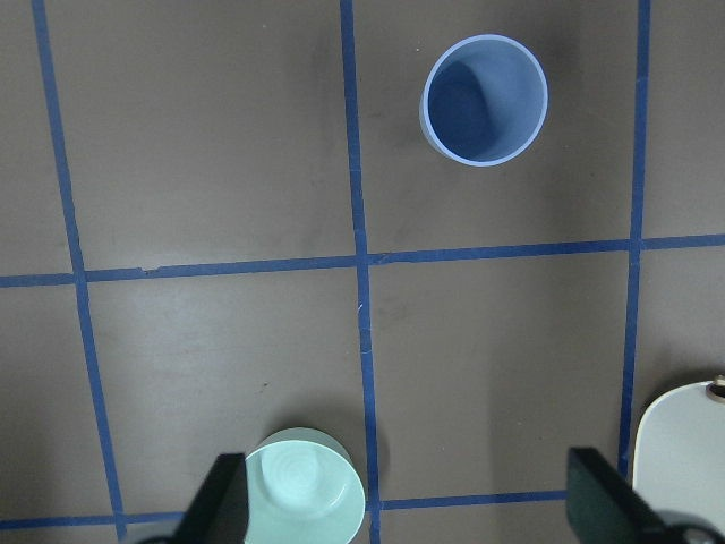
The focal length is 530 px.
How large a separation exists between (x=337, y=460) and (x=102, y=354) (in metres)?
0.231

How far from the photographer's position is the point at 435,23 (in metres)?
0.414

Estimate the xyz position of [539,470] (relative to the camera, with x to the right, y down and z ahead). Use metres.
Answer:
(0.164, 0.187, 0.495)

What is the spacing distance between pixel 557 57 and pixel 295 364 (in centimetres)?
33.7

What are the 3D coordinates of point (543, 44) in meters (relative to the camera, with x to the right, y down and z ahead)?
(0.141, -0.180, 0.418)

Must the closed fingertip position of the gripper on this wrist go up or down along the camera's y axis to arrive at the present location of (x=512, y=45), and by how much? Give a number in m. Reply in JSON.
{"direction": "up", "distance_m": 0.195}

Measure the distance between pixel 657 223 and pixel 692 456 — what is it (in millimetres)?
222

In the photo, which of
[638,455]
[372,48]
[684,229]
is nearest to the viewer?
[372,48]

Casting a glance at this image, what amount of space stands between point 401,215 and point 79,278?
28.1 centimetres

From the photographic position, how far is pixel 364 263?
0.452 metres

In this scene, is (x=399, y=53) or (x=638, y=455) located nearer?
(x=399, y=53)

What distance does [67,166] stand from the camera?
434 millimetres

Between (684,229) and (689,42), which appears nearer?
(689,42)

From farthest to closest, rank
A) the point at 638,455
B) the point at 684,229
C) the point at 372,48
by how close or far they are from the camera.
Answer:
the point at 638,455 → the point at 684,229 → the point at 372,48

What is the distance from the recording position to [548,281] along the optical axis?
0.457m

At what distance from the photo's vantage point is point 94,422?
0.481m

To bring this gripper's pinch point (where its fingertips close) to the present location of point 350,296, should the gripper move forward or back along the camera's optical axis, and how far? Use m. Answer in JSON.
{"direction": "forward", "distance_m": 0.298}

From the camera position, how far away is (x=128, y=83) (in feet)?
1.380

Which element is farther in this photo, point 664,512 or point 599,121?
point 664,512

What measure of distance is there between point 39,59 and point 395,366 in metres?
0.387

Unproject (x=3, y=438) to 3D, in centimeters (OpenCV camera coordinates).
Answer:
(-33.3, 15.3, 48.3)

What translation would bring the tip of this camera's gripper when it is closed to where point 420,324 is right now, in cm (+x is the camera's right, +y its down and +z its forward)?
(3.8, -1.1, 30.4)

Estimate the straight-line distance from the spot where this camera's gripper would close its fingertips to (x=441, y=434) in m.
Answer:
0.344

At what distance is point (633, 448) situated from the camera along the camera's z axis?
49.1 cm

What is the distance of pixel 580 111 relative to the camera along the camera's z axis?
0.428 m

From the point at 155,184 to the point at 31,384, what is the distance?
21.9 centimetres

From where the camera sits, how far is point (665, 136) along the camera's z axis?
1.419 ft
